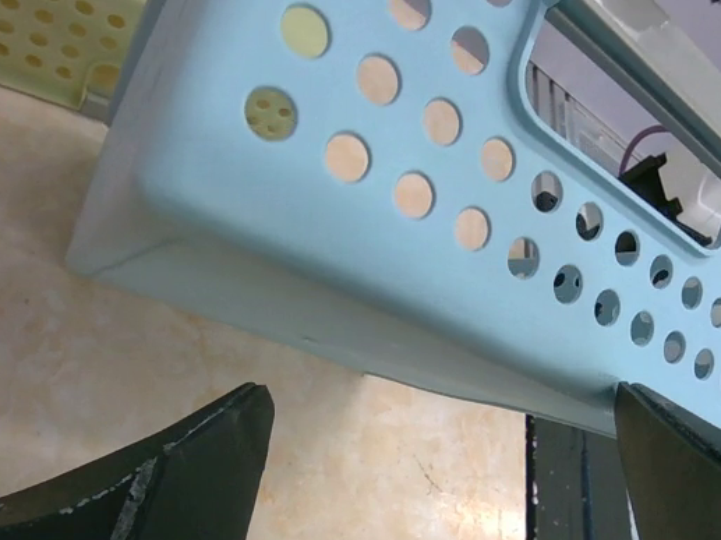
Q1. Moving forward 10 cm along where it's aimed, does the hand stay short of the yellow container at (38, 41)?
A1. yes

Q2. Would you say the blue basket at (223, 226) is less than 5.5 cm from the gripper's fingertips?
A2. no

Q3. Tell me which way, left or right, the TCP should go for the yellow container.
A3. left

